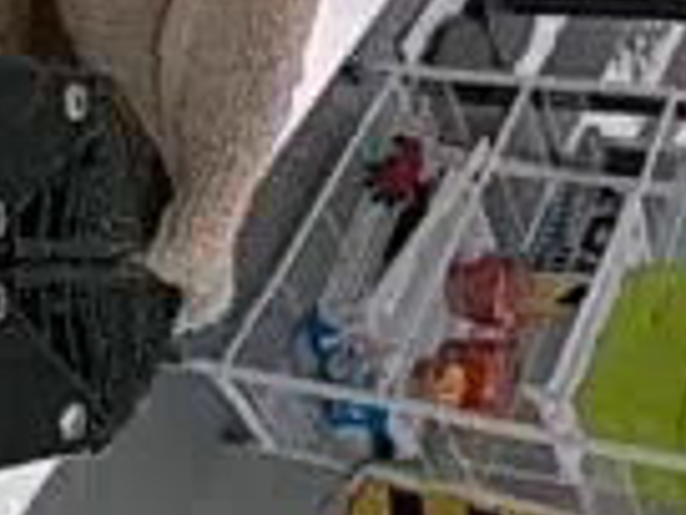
> depth check: the spot at pixel (x=345, y=93) vs the spot at pixel (x=683, y=467), which is farther
Answer in JSON.
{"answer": "spot at pixel (x=345, y=93)"}
> the spot at pixel (x=491, y=53) vs the spot at pixel (x=295, y=310), which is further away
Answer in JSON.
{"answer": "spot at pixel (x=491, y=53)"}
> Quick one: depth of the spot at pixel (x=466, y=340) in centimetres? Round it. Answer in JSON.
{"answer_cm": 174}
> How much farther into the scene does the spot at pixel (x=673, y=53) lie than the spot at pixel (x=537, y=199) in centimetres? Round it. Answer in JSON.
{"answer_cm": 142}
